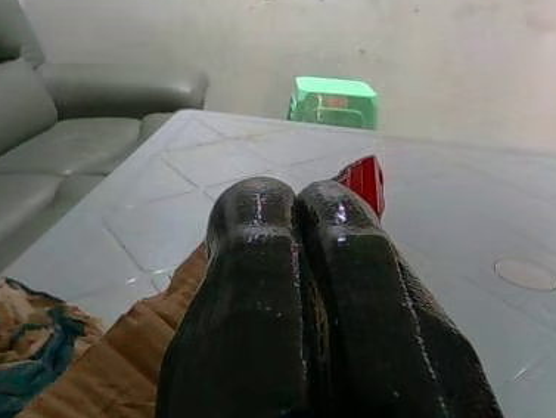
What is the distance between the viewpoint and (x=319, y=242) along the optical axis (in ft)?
0.26

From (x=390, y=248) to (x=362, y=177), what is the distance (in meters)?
0.06

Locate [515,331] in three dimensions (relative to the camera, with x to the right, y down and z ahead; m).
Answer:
(0.154, 0.079, 0.406)

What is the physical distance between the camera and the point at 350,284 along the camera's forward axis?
0.07 meters

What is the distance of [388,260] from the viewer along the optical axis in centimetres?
7.5

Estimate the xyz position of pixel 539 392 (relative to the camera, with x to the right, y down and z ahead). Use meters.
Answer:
(0.144, 0.101, 0.349)

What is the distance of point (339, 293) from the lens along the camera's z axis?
0.07 m

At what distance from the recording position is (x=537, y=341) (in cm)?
39.6

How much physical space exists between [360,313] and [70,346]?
0.851ft

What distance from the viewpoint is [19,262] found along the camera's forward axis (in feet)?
1.42

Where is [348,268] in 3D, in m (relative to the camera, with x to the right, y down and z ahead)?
(0.008, 0.007, 0.072)

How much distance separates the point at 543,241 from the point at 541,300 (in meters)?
0.12

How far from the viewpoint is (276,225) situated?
0.08 m

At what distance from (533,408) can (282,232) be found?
1.008ft

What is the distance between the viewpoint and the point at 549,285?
47.2 cm

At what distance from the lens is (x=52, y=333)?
29.4 centimetres
